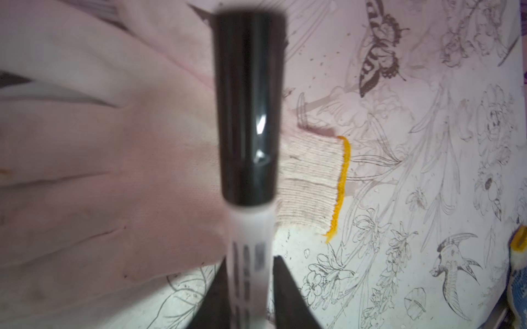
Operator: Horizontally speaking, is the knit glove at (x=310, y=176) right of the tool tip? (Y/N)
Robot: Y
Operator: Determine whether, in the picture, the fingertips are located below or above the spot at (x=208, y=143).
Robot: below
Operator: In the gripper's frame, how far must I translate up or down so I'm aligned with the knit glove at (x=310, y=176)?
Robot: 2.3 cm up
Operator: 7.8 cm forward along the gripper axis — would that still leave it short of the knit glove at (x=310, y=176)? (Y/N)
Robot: N
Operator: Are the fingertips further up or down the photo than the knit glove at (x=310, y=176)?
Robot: down
